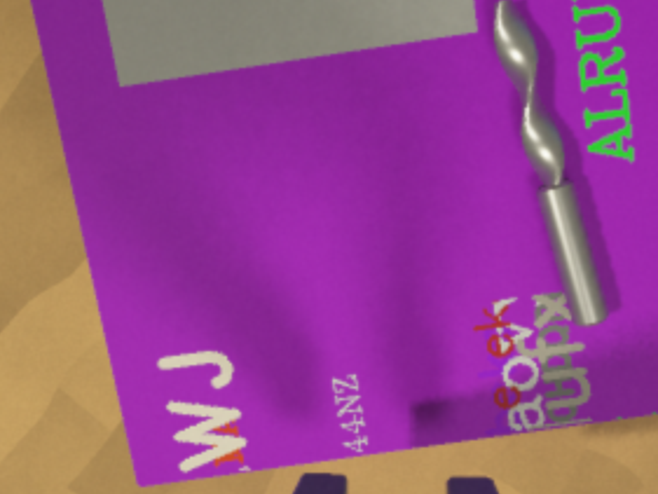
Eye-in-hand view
The point at x=495, y=394 is at a depth of 189 millimeters.
The point at x=450, y=188 is at a depth of 183 millimeters.
The point at x=10, y=202 is at a depth of 213 millimeters.
